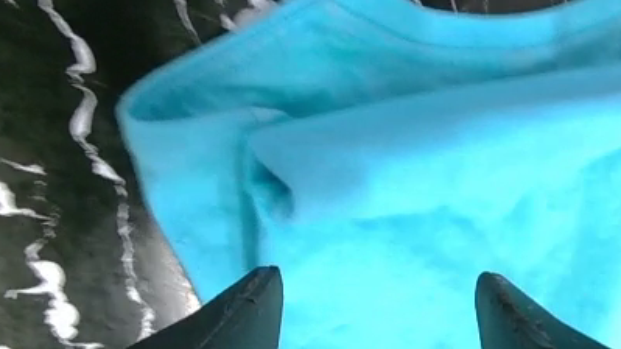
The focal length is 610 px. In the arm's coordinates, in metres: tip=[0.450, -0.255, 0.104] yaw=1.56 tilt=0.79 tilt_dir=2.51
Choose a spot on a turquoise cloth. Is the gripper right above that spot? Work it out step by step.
Turquoise cloth: pixel (378, 145)
Where the gripper would land: (293, 226)
Gap right in the image ~ 0.029 m
Gap up in the image ~ 0.025 m
Image right, in the arm's axes = (cos(yaw), sin(yaw)) = (cos(1.56), sin(1.56)) = (0.011, 1.000)
Image up, in the arm's axes = (-sin(yaw), cos(yaw)) = (-1.000, 0.011)
Move = gap right * image right + gap up * image up = 0.029 * (0.011, 1.000) + 0.025 * (-1.000, 0.011) = (-0.025, 0.029) m
New position = tip + move = (0.450, -0.255) + (-0.025, 0.029) = (0.425, -0.226) m
Distance to move = sqrt((-0.025)**2 + 0.029**2) = 0.038 m
Lined up (within 0.02 m)? 0.038 >= 0.02, so no
